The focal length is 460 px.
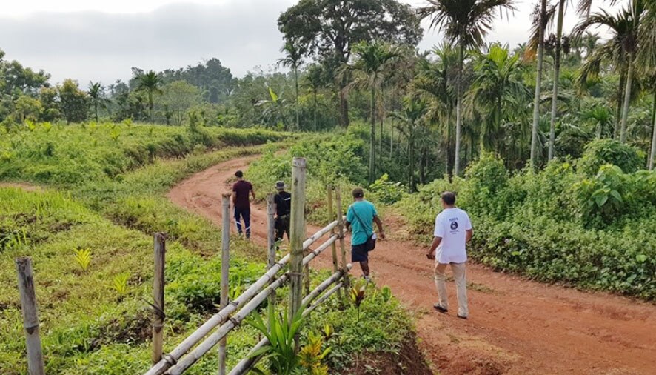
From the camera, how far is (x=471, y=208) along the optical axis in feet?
36.1

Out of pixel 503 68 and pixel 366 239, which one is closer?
pixel 366 239

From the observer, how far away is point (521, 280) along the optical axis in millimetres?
8516

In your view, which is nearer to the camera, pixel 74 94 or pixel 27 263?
pixel 27 263

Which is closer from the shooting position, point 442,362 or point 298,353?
point 298,353

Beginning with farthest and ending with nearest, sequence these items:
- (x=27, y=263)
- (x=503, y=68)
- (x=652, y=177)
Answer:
(x=503, y=68), (x=652, y=177), (x=27, y=263)

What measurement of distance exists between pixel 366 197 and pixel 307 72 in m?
24.6

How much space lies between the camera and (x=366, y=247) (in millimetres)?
6605

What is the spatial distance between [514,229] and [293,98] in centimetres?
3578

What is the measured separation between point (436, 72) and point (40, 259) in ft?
51.2

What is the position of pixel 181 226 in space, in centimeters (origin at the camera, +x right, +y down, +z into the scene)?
(-334, 89, 1055)

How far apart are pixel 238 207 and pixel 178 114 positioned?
41.9 m

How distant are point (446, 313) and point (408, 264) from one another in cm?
301

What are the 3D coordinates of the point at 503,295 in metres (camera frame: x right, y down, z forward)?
(2.97, 1.82, 7.82)

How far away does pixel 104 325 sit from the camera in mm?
5246

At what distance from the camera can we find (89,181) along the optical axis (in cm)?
1622

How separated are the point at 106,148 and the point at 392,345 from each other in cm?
1852

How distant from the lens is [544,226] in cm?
934

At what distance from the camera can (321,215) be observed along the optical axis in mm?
13336

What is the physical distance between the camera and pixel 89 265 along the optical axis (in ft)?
25.4

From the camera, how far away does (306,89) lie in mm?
39688

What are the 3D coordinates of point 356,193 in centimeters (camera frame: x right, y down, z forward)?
(40, 9, 655)

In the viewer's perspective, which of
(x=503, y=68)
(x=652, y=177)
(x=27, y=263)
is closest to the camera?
(x=27, y=263)
